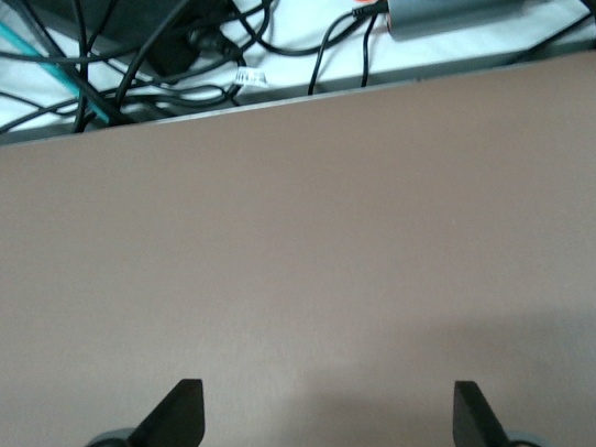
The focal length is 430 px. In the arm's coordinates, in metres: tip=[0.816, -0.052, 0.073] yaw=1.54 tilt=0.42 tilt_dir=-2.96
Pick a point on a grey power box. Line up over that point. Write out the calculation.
Grey power box: pixel (416, 14)
Where the gripper would land: (351, 398)
Gap right in the picture ≈ 0.051 m
Gap up in the picture ≈ 0.248 m
Picture right, in the arm's axes = (cos(yaw), sin(yaw)) = (cos(1.54), sin(1.54)) = (0.031, 1.000)
Picture up, in the arm's axes = (-sin(yaw), cos(yaw)) = (-1.000, 0.031)
Move = gap right * picture right + gap up * picture up = 0.051 * (0.031, 1.000) + 0.248 * (-1.000, 0.031) = (-0.246, 0.059) m
Goal = tip + move = (0.816, -0.052) + (-0.246, 0.059) = (0.570, 0.007) m
Distance to move = sqrt((-0.246)^2 + 0.059^2) = 0.253 m
Lined up already (within 0.02 m)? 0.253 >= 0.02, so no
